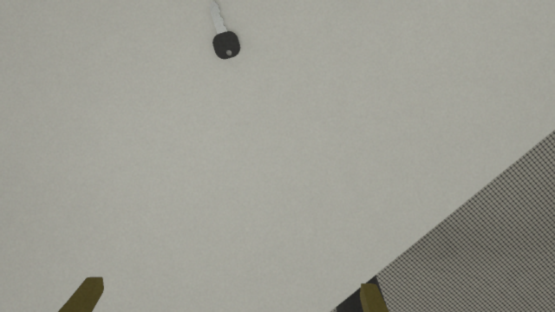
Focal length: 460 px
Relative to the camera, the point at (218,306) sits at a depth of 40.1 cm.
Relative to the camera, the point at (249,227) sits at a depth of 37.5 cm.
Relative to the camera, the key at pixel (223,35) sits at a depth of 32.2 cm.
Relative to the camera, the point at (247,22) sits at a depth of 32.2 cm.
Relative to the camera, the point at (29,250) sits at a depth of 38.2 cm.
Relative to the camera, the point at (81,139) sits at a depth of 35.0 cm.
